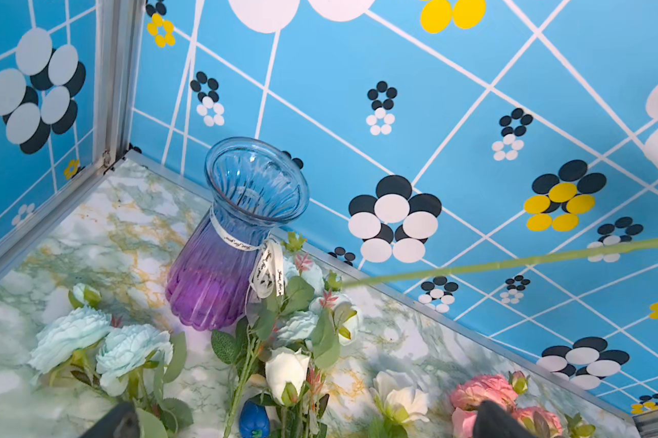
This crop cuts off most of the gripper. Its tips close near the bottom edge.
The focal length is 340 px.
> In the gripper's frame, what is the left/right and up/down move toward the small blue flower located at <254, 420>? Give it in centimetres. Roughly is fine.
Move the gripper 5 centimetres to the left and 26 centimetres down.
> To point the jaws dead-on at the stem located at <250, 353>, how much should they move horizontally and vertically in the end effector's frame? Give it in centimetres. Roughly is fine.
Aligning the claw with the stem located at <250, 353> in the end effector's frame takes 6 centimetres to the left and 22 centimetres down.
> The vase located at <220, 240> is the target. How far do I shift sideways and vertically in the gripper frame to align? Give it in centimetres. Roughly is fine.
To line the gripper up with the vase located at <220, 240> in its own frame, it should move 8 centimetres to the left and 8 centimetres down.
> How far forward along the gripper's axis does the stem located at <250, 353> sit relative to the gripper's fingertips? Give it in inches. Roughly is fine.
About 9 inches, forward only.
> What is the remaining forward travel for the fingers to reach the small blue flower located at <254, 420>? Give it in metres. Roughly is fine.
Around 0.18 metres forward.
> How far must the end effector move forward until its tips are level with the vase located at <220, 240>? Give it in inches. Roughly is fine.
Approximately 9 inches.
